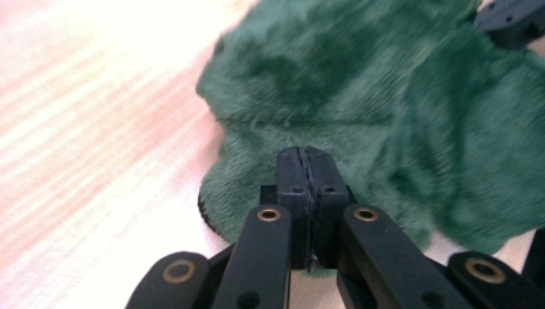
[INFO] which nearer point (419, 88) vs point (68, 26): point (419, 88)
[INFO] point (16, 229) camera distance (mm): 120
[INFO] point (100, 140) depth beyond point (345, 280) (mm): 69
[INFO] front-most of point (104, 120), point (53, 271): point (53, 271)
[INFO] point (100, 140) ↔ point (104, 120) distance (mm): 12
